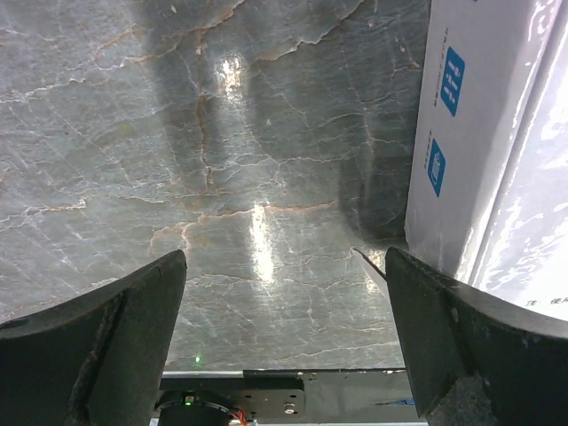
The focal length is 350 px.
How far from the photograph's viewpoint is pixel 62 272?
0.21 metres

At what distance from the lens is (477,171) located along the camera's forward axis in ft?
0.31

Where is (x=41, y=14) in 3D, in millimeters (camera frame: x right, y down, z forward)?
(-84, -68, 117)

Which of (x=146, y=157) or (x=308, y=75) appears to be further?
(x=146, y=157)

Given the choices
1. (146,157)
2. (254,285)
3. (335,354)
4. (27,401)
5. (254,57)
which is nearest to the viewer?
(27,401)

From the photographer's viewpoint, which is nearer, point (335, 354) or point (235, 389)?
point (335, 354)

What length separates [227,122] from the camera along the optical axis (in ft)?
0.47

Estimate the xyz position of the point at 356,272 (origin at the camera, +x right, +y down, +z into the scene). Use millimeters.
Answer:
(40, 35, 207)

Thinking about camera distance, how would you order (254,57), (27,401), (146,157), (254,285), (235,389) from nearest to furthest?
(27,401)
(254,57)
(146,157)
(254,285)
(235,389)

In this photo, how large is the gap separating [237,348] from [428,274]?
0.654 ft

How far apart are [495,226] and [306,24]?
8.9 cm

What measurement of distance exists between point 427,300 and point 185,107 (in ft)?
0.37

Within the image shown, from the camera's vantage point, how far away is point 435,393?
10.0 centimetres

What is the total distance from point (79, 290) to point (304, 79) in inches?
7.70

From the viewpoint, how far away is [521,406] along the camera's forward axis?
0.07 metres

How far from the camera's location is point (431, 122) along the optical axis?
0.408 feet

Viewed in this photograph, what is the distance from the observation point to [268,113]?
0.14 m

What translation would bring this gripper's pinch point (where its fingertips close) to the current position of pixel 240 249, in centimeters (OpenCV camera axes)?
(-2.5, 0.1, 4.5)

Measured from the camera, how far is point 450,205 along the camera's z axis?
0.12 metres

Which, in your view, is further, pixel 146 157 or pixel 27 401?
pixel 146 157

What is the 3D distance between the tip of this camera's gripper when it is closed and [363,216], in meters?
0.05

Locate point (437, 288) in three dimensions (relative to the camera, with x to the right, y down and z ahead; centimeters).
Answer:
(4.3, 2.1, 9.9)

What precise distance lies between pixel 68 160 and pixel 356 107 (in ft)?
0.42

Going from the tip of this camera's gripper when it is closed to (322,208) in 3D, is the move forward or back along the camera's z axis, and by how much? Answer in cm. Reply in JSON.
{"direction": "forward", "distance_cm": 2.5}

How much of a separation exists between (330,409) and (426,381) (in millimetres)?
274

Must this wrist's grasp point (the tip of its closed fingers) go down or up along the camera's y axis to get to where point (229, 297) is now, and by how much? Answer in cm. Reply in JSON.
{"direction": "down", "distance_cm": 3.6}

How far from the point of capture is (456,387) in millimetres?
87
